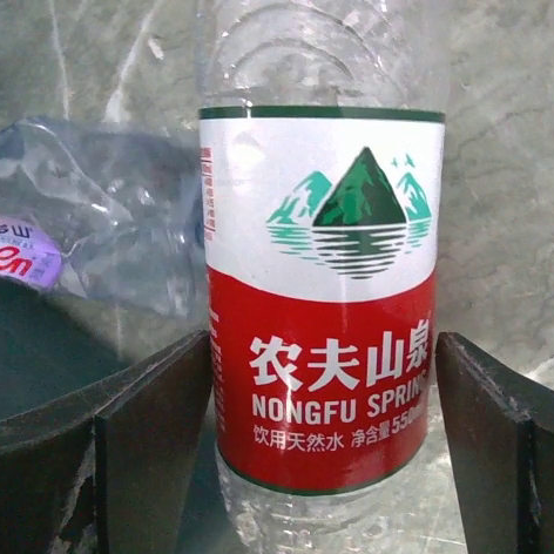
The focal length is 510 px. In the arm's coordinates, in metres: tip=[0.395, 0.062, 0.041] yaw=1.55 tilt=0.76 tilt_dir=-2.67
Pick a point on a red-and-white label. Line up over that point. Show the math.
Red-and-white label: pixel (322, 294)
Where the gripper would land: (325, 343)
Error right in the picture ~ 0.015 m
Error up in the picture ~ 0.024 m
Picture right, in the arm's axes = (cos(yaw), sin(yaw)) = (cos(1.55), sin(1.55)) = (0.021, 1.000)
Picture up, in the arm's axes = (-sin(yaw), cos(yaw)) = (-1.000, 0.021)
Move = error right * picture right + error up * picture up = 0.015 * (0.021, 1.000) + 0.024 * (-1.000, 0.021) = (-0.024, 0.016) m
Goal = tip + move = (0.395, 0.062) + (-0.024, 0.016) = (0.371, 0.078) m
Length of the move = sqrt((-0.024)**2 + 0.016**2) = 0.029 m
Lined up already (within 0.02 m)? 0.029 >= 0.02, so no
